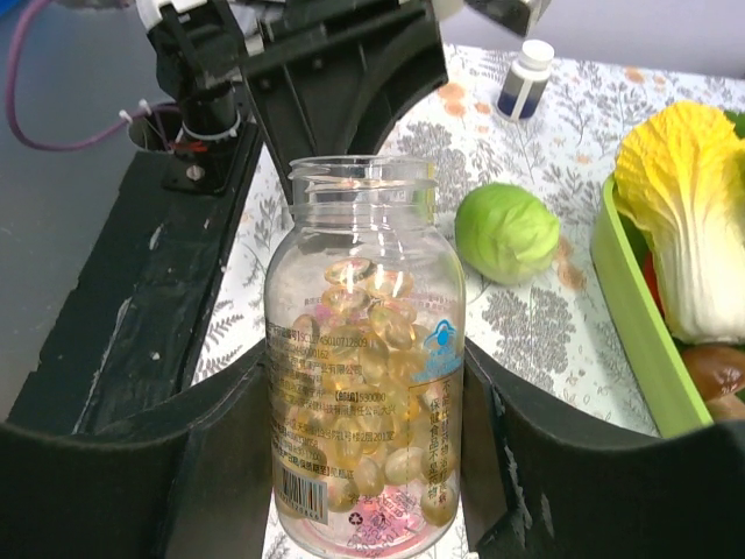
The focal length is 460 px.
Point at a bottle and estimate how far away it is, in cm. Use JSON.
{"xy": [366, 288], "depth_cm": 9.7}
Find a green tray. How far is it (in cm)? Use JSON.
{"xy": [619, 249], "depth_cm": 39.9}
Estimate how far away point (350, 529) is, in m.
0.101
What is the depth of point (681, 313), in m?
0.375
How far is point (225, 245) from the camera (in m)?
0.462
